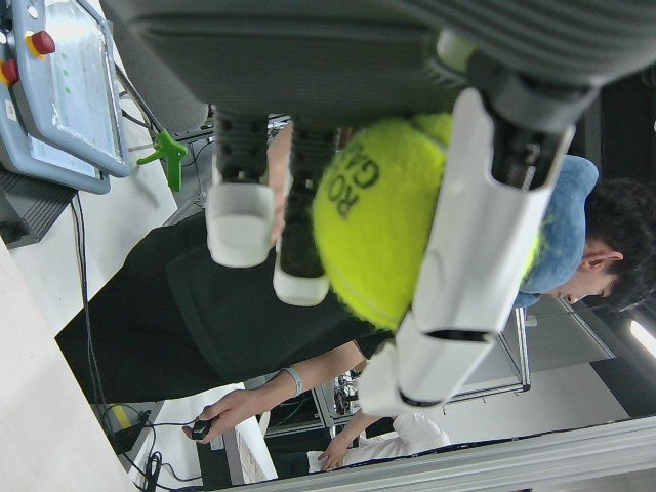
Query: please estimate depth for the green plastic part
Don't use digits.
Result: One hundred four centimetres
